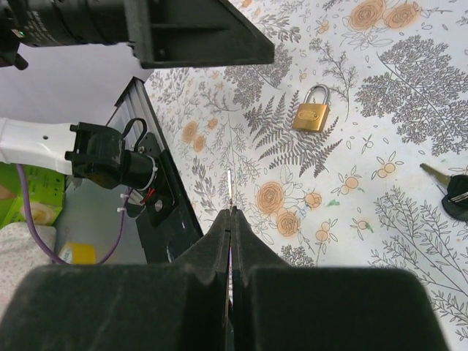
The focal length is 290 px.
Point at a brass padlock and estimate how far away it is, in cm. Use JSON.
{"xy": [311, 117], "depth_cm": 32.3}
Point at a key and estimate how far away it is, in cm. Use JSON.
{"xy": [455, 200], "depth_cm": 21.3}
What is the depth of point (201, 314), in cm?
4.9
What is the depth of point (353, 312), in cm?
3.1
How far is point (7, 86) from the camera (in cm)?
61.2
